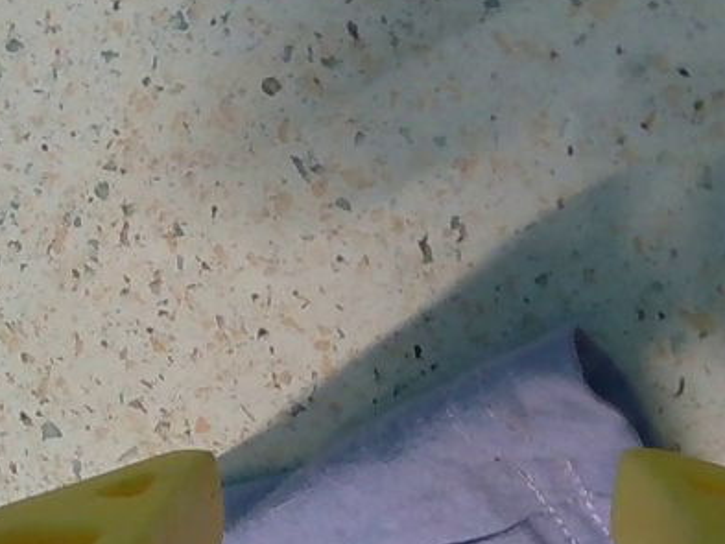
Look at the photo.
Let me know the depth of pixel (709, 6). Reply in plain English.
Estimated at 9.7 cm.
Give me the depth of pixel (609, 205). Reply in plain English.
Its depth is about 10.8 cm.
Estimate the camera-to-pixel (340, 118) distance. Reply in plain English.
The camera is 12.1 cm from pixel (340, 118).
